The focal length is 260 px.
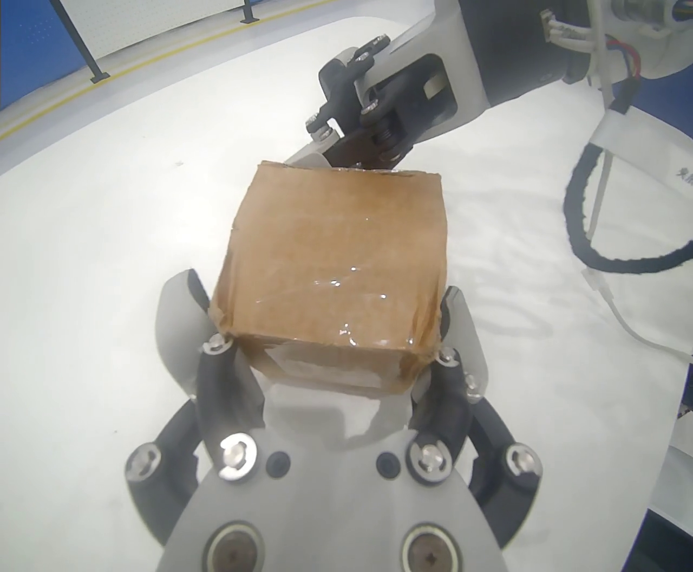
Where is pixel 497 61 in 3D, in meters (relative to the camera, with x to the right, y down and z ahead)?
(0.064, -0.089, 0.095)

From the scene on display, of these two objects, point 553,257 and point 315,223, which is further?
point 553,257

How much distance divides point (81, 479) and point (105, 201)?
0.221m

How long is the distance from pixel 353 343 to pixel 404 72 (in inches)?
4.43

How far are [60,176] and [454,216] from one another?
1.291 feet

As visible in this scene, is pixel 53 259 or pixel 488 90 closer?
pixel 488 90

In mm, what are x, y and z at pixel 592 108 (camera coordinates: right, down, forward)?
(323, -224, 293)

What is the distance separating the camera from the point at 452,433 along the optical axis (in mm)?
65

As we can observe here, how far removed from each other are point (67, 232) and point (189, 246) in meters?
0.121

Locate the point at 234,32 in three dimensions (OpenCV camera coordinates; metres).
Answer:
(-0.923, -2.298, 2.198)

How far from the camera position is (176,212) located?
0.216 metres

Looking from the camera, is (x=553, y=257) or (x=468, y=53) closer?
(x=468, y=53)

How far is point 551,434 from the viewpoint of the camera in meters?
0.129

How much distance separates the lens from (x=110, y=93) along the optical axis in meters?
1.745

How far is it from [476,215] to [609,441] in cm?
16.4

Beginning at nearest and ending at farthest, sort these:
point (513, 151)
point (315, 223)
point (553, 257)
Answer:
point (315, 223), point (553, 257), point (513, 151)

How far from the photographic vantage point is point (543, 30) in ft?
0.275

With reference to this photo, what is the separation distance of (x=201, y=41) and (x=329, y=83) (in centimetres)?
306.2

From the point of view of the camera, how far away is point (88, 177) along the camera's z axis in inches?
9.73

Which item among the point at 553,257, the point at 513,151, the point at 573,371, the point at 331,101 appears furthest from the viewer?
the point at 513,151

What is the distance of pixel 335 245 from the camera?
0.287ft

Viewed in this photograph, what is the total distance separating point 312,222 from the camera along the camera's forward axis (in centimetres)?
9.2

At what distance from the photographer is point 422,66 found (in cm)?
10.2
